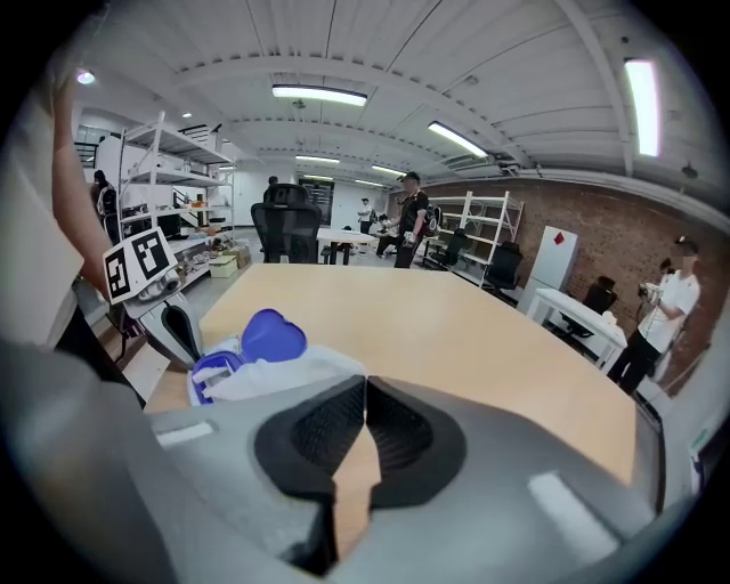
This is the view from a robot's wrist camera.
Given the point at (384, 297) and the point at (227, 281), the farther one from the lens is the point at (227, 281).
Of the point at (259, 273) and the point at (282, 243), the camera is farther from the point at (282, 243).
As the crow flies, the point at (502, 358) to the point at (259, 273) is 0.79 m.
